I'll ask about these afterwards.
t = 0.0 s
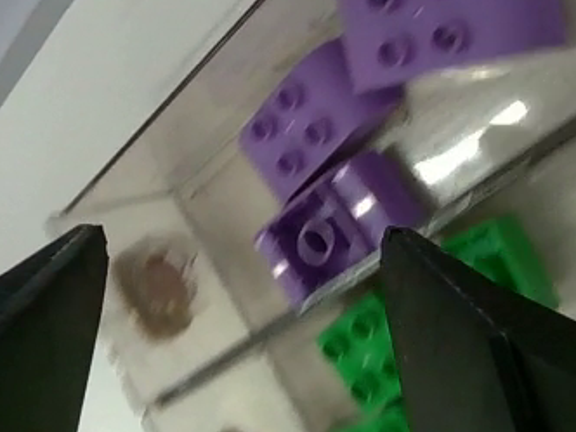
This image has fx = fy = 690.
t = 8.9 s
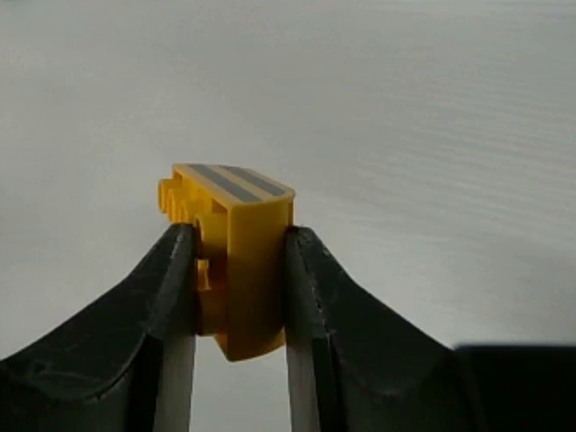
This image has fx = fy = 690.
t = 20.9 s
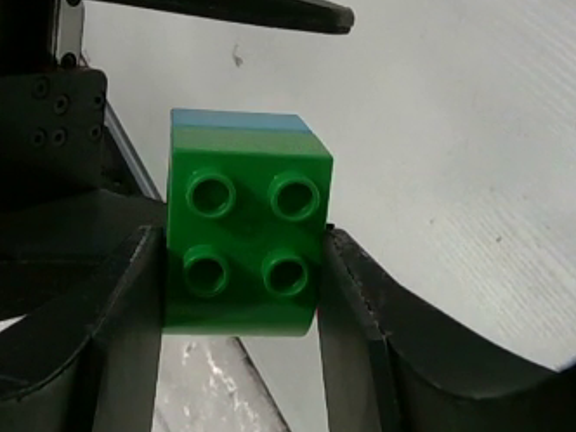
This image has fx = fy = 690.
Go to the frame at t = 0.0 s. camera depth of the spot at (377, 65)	8 in
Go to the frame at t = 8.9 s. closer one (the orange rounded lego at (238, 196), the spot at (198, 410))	The orange rounded lego at (238, 196)
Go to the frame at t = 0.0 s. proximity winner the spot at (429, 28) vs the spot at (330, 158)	The spot at (429, 28)
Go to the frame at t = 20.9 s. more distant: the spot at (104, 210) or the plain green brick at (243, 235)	The spot at (104, 210)
